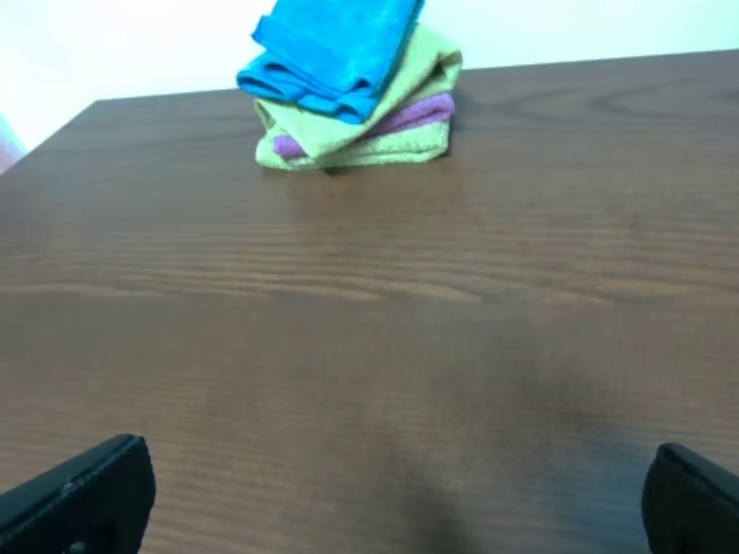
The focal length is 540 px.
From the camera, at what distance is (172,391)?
1.025 ft

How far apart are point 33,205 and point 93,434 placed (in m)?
0.313

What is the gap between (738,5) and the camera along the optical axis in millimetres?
503

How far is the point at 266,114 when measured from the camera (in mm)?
443

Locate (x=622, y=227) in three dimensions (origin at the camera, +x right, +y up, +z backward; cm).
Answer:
(16.6, 3.2, -34.4)

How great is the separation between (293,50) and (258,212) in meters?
0.126

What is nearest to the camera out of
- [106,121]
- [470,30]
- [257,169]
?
[257,169]

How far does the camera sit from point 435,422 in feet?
0.868

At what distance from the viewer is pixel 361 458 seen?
258mm

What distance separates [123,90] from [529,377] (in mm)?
664

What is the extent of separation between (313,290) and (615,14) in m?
0.435

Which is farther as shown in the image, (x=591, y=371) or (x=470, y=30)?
(x=470, y=30)

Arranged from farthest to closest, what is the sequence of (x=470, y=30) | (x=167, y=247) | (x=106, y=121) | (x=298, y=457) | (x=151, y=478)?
(x=106, y=121)
(x=470, y=30)
(x=167, y=247)
(x=298, y=457)
(x=151, y=478)

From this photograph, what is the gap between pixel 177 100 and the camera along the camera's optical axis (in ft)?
2.151

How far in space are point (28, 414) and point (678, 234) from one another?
16.06 inches

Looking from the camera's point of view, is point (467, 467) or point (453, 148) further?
point (453, 148)

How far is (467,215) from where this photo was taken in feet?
1.255

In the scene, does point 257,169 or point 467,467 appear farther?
point 257,169

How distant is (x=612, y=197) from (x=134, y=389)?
1.096ft

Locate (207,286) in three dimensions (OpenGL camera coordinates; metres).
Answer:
(-0.111, -0.007, -0.377)

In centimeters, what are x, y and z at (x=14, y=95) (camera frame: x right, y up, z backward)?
(-48.8, 25.0, -75.5)

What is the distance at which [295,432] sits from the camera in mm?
276

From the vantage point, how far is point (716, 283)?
294mm
